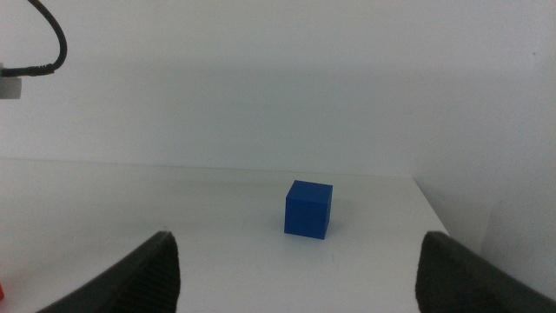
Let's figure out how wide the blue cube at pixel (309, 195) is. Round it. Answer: 5 centimeters
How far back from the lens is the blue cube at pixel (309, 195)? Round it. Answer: 47 centimeters
